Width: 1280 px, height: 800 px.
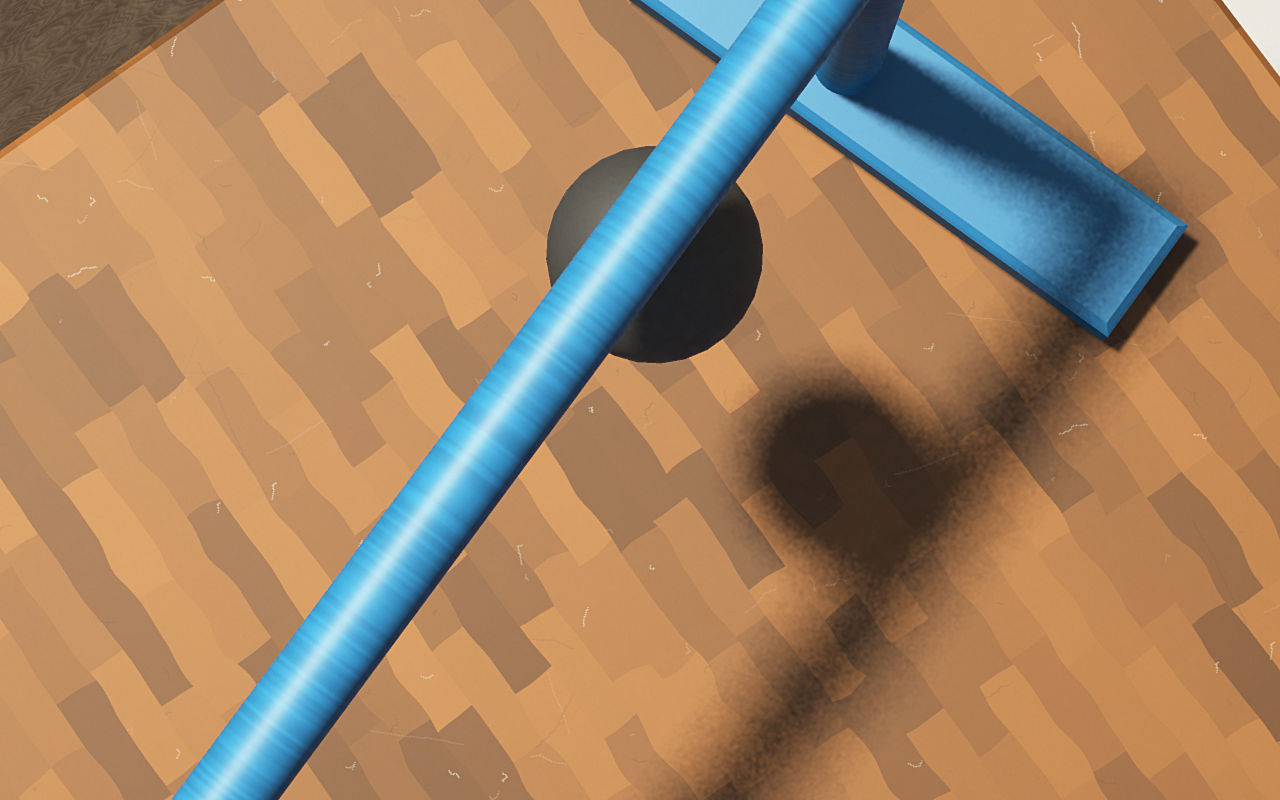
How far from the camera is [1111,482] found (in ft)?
2.452

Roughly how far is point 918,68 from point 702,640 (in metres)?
0.132

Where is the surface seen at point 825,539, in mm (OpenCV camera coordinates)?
(40, 30, 746)

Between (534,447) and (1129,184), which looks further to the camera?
(1129,184)

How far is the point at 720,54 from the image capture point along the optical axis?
74.6cm

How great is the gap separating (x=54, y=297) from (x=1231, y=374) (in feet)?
0.841

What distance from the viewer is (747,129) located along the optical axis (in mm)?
586

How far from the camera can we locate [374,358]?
75.0cm

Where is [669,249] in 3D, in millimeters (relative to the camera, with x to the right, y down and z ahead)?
(5, -26, 586)

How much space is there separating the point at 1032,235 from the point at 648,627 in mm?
118

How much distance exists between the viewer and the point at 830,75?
0.729 meters

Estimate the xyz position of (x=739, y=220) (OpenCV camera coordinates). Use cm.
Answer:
(1.8, -3.2, 62.2)

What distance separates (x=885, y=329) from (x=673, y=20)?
0.267ft

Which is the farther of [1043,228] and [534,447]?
[1043,228]

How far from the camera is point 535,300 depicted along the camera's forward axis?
0.751 metres

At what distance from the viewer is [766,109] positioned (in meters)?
0.587

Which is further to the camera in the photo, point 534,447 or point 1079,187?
point 1079,187

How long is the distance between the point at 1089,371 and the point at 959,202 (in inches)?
1.86

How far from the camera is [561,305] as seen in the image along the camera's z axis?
0.583 m

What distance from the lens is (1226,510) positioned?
29.40 inches
